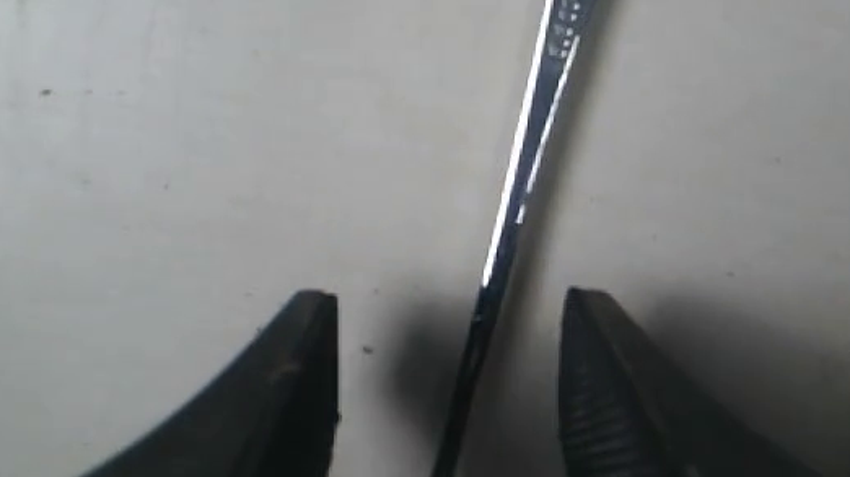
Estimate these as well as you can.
[request] Relative to my gripper, is the spoon at pixel (547, 95) on the left or the right? Reply in plain English.
[reply] The spoon at pixel (547, 95) lies to the gripper's right.
[request] What forward distance along the gripper's pointing direction separates the fingertips from the spoon at pixel (547, 95)? [metres] Reply in plain English.
[reply] In the pointing direction, the distance still to close between the jaws and the spoon at pixel (547, 95) is 0.032 meters.
[request] To have my jaws aim straight at the spoon at pixel (547, 95), which way in my camera view: up or down? Reply in plain English.
[reply] To aim directly at the spoon at pixel (547, 95), the end effector must shift, in its own camera frame, up.
